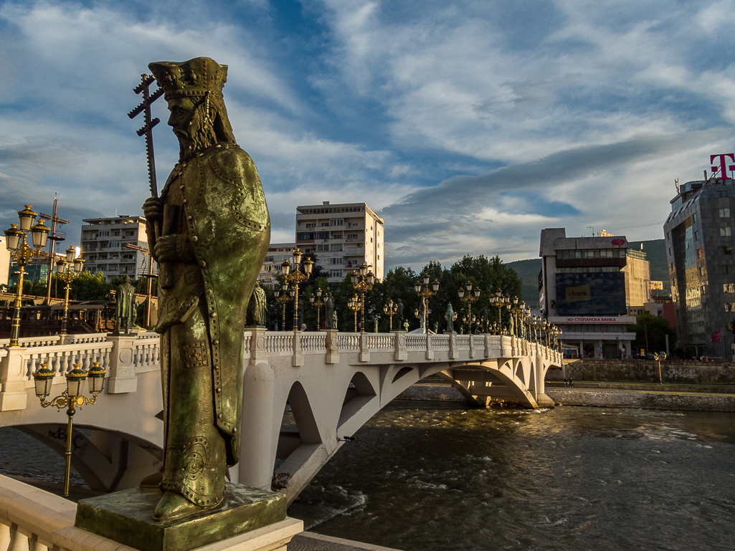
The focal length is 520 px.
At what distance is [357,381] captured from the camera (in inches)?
851

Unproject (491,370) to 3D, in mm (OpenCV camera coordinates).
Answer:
(8727, 6659, 36688)

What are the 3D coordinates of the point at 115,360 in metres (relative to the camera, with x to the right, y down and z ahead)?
(-4.83, 1.63, 9.98)

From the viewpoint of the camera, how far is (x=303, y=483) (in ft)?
57.1

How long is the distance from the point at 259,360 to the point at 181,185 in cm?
1086

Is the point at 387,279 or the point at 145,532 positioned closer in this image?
the point at 145,532

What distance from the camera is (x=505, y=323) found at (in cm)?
5788

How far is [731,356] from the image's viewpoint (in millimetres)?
68812

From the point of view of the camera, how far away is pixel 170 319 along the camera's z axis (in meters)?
3.28

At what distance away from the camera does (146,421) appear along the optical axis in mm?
10742

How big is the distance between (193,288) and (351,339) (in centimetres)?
1602

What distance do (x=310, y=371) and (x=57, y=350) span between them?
8755 mm

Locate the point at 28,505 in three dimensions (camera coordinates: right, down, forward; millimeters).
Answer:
(-2264, 1536, 3480)

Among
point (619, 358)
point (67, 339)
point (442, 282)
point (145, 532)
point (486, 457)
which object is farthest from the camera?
point (619, 358)

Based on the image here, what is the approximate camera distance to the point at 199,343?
129 inches

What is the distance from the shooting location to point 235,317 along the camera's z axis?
3455 millimetres

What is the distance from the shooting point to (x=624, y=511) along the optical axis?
18.4 meters

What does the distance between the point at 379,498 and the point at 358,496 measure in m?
0.79

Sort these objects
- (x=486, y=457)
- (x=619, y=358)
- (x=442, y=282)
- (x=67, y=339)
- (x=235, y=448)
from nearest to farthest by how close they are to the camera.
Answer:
(x=235, y=448)
(x=67, y=339)
(x=486, y=457)
(x=442, y=282)
(x=619, y=358)

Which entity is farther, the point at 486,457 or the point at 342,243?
the point at 342,243

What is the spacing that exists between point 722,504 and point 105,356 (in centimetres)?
2148

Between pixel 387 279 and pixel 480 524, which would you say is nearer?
pixel 480 524

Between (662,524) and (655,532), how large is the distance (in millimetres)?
821
